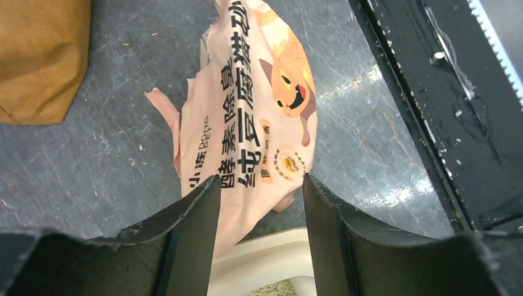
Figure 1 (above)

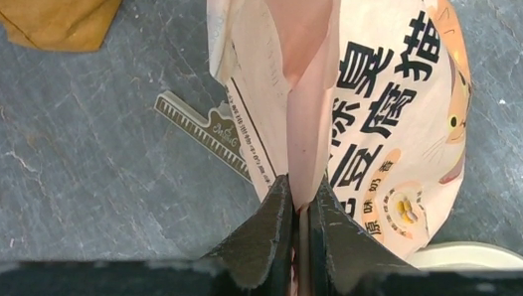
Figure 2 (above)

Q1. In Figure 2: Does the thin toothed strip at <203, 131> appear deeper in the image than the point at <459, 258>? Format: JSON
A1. {"estimate": true}

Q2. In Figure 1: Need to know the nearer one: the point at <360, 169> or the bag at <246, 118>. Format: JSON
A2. {"estimate": "bag at <246, 118>"}

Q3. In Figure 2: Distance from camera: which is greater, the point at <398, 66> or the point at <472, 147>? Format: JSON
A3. {"estimate": "point at <472, 147>"}

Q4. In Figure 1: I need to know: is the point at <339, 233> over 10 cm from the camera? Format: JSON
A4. {"estimate": false}

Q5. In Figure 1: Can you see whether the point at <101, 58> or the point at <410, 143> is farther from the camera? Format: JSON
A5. {"estimate": "point at <101, 58>"}

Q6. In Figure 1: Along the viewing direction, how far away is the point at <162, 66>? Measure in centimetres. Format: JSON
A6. {"estimate_cm": 39.0}

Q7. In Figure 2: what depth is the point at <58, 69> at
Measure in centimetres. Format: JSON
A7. {"estimate_cm": 44.2}

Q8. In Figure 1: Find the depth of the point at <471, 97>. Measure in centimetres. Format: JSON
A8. {"estimate_cm": 33.7}

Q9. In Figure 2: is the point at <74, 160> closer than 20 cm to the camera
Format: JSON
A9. {"estimate": false}

